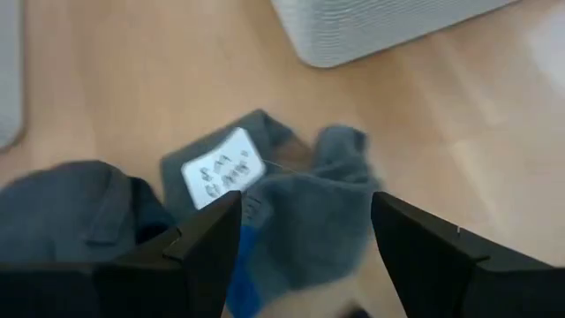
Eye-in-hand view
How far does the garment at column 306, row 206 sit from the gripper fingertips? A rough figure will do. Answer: 8 centimetres away.
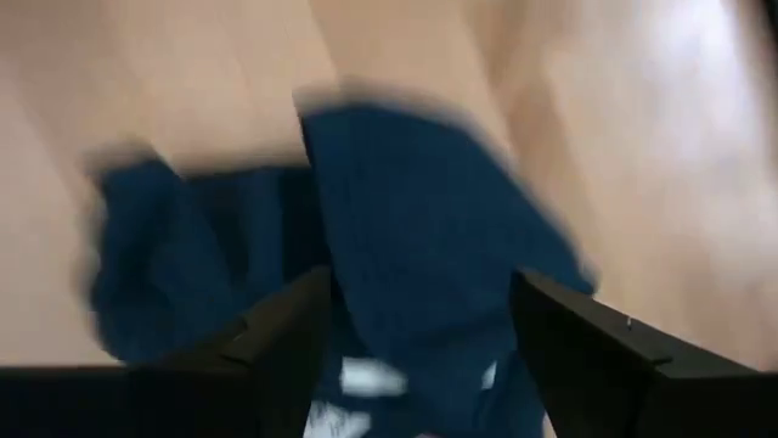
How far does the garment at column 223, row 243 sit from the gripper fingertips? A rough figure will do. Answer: 13 centimetres away.
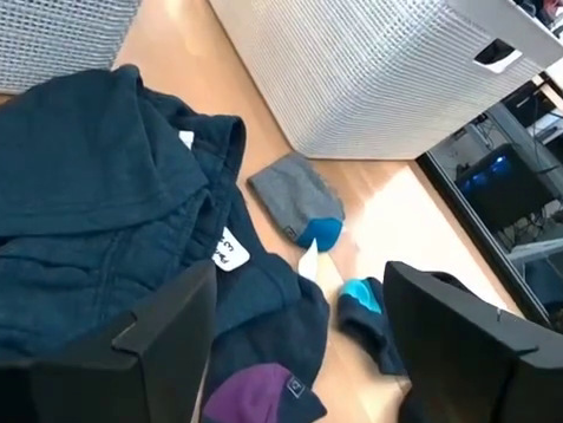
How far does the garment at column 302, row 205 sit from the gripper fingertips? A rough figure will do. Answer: 26 centimetres away.
